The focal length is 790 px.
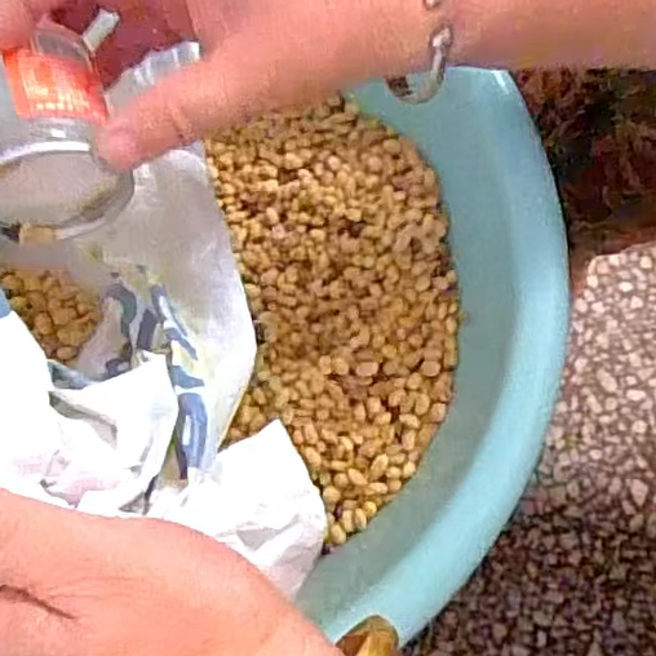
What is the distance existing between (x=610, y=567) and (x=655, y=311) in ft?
0.817

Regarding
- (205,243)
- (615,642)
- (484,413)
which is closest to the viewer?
(205,243)

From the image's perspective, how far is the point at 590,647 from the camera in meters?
0.705

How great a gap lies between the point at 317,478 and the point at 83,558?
0.622ft

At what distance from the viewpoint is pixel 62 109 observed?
241 millimetres

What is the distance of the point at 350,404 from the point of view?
373 millimetres

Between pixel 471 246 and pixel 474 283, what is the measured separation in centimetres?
1.9

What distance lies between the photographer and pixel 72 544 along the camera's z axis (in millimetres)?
185

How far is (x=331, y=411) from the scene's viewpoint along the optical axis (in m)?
0.369

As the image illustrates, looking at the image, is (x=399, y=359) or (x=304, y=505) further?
(x=399, y=359)

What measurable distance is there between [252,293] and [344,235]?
0.186 ft

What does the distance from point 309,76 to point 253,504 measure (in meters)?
0.131

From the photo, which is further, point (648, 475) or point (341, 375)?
point (648, 475)

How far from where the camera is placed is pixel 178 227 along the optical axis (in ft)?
1.036

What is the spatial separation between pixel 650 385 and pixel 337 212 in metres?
0.495

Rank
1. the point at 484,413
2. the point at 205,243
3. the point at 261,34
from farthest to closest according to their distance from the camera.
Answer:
the point at 484,413 > the point at 205,243 > the point at 261,34

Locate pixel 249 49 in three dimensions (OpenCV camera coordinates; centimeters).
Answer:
(-2.3, -8.2, 23.0)

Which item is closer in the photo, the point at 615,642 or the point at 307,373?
the point at 307,373

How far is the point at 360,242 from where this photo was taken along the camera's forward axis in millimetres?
389

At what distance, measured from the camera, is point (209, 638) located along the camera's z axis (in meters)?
0.185

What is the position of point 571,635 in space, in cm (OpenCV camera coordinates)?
(20.9, 26.6, 70.7)

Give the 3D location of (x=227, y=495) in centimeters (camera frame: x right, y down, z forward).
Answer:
(-3.0, 5.0, 23.7)

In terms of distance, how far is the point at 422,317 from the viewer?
0.385 meters
